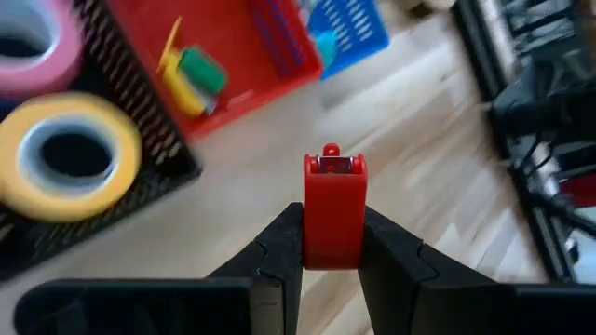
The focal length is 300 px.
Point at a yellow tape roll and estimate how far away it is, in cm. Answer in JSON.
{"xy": [54, 196], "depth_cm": 14.6}
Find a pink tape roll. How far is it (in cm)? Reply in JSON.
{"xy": [38, 19], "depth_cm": 15.2}
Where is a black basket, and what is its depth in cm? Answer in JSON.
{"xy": [113, 77], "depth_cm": 19.5}
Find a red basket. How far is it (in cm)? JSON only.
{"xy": [249, 32], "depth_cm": 25.9}
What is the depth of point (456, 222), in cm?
43.4
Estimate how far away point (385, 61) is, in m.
0.379
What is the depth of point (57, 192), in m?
0.148
